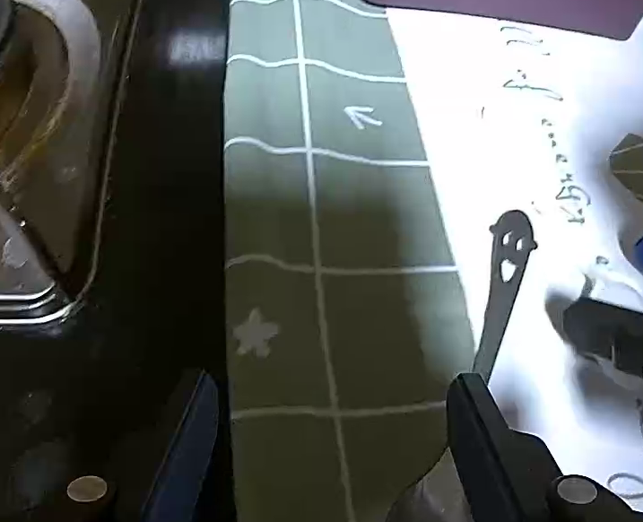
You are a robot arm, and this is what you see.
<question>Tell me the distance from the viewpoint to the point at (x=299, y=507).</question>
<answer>The point at (x=299, y=507) has a depth from the camera of 0.140 metres.</answer>
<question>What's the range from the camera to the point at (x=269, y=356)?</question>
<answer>In camera coordinates, the point at (x=269, y=356) has a depth of 0.158 metres.</answer>
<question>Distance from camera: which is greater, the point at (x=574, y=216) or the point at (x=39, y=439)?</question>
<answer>Looking at the point at (x=574, y=216) and the point at (x=39, y=439), the one further back is the point at (x=574, y=216).</answer>
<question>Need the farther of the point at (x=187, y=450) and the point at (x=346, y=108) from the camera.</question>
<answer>Ranking the point at (x=187, y=450) and the point at (x=346, y=108) by depth, the farther comes out as the point at (x=346, y=108).</answer>
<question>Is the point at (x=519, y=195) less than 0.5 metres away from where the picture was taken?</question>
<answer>Yes.</answer>
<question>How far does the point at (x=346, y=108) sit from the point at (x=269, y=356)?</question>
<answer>A straight line from the point at (x=269, y=356) to the point at (x=346, y=108) would be 0.108 metres long.</answer>
